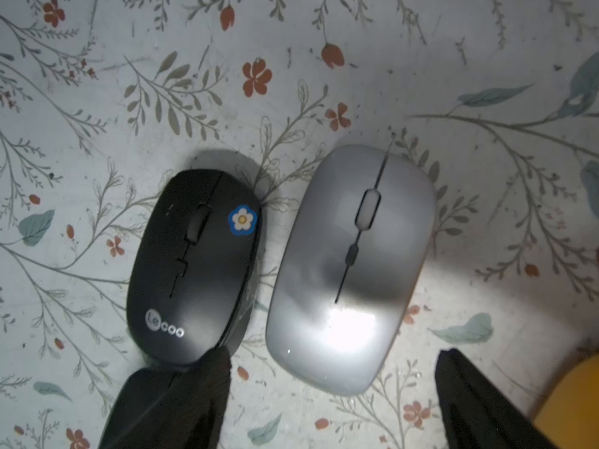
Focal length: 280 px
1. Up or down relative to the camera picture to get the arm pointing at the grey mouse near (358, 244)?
up
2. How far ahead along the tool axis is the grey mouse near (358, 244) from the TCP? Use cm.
3.7
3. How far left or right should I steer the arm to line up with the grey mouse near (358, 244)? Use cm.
0.8 to the right
